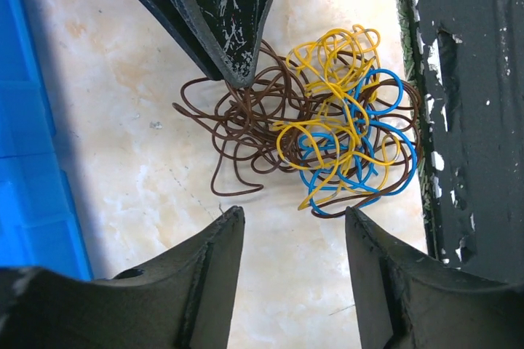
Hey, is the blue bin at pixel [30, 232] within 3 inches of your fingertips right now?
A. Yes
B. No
B
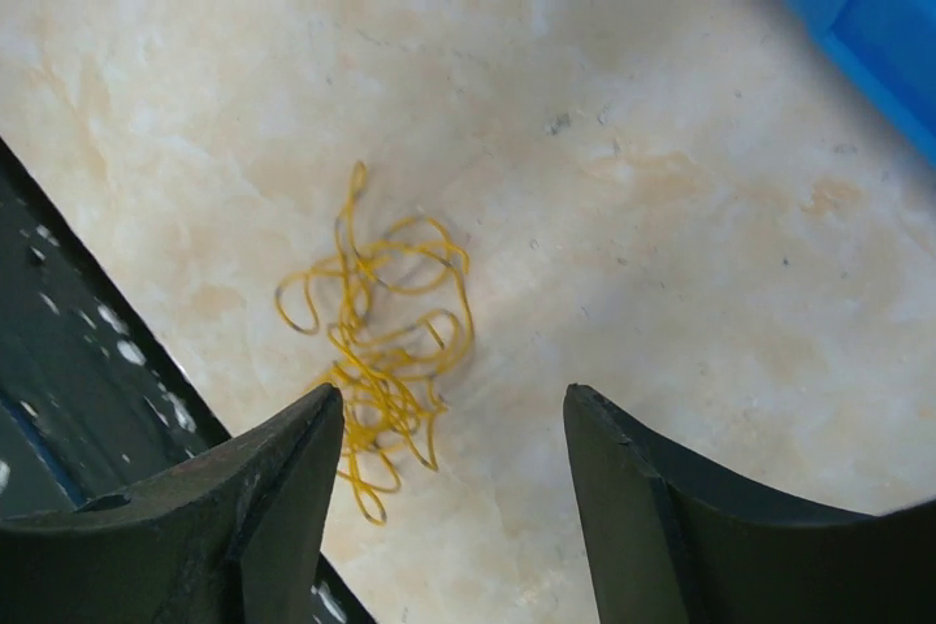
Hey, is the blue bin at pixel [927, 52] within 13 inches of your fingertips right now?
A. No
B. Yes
B
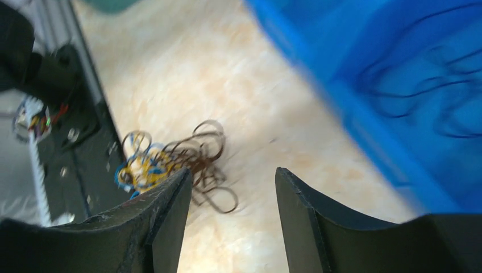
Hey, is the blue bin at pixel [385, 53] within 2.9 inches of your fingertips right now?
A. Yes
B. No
B
